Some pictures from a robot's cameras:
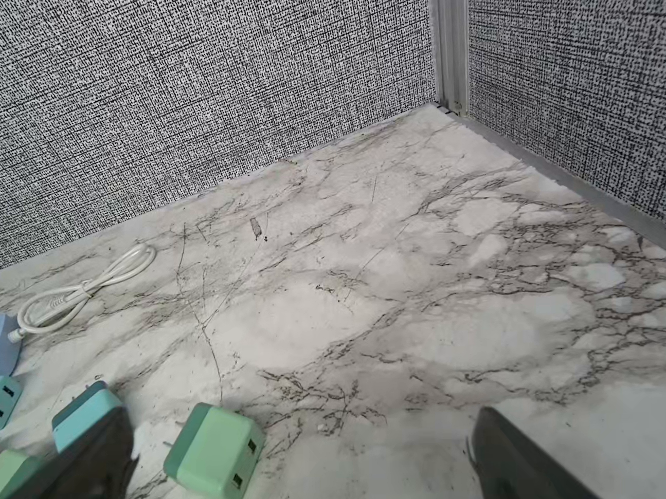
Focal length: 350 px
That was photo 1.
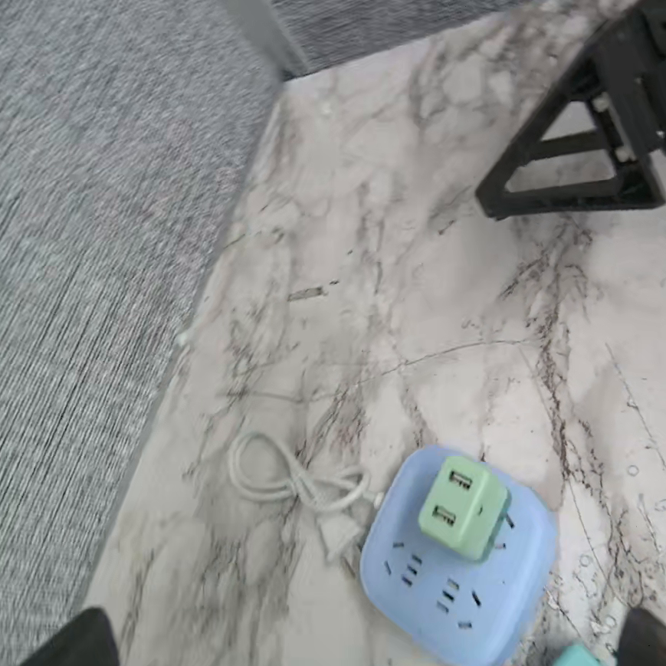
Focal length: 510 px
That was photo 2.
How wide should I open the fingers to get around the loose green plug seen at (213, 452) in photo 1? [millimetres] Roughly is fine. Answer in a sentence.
The loose green plug seen at (213, 452) in photo 1 has a width of 51 mm.
